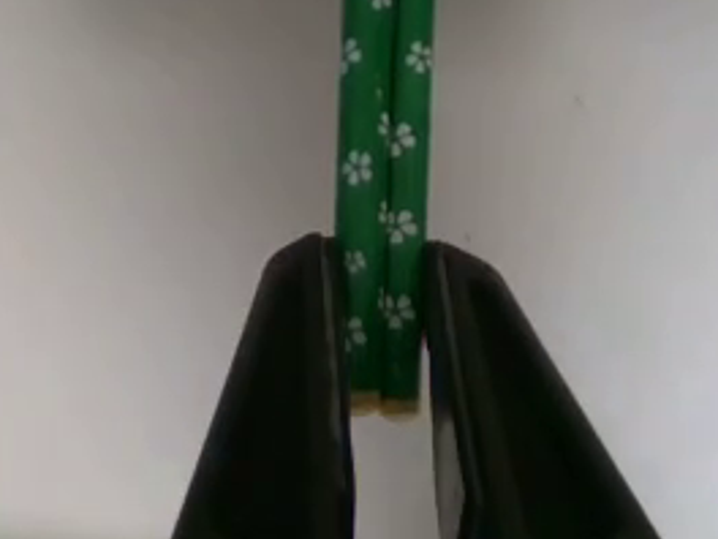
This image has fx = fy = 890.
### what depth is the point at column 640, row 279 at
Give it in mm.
237 mm

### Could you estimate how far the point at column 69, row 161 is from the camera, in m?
0.218 m

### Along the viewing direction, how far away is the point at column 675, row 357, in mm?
243 mm

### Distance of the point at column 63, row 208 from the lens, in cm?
22.2 cm

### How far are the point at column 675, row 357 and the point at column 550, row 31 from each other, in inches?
3.7 in

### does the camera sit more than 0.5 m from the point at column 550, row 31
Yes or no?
No

